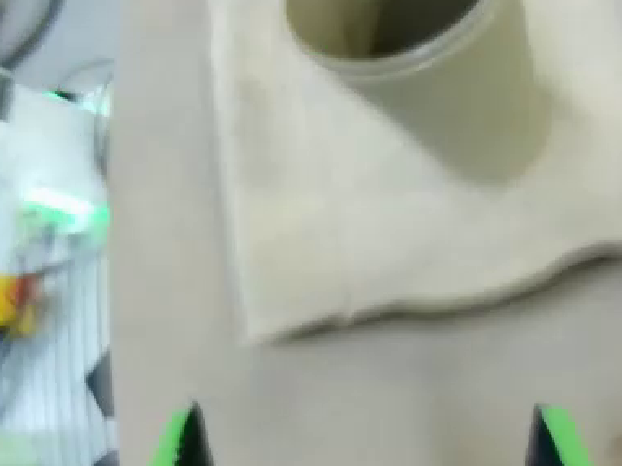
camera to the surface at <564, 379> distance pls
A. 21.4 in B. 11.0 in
B

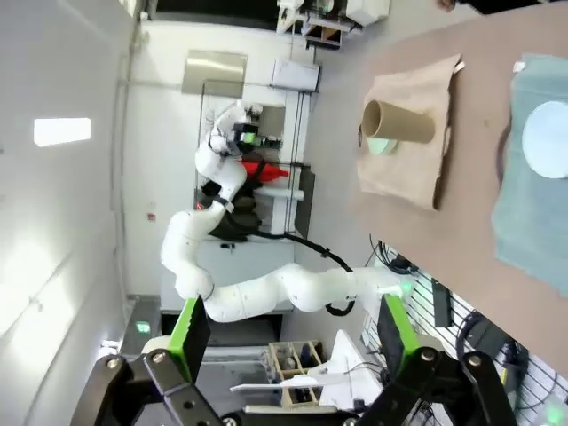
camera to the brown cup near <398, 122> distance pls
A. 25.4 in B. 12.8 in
A

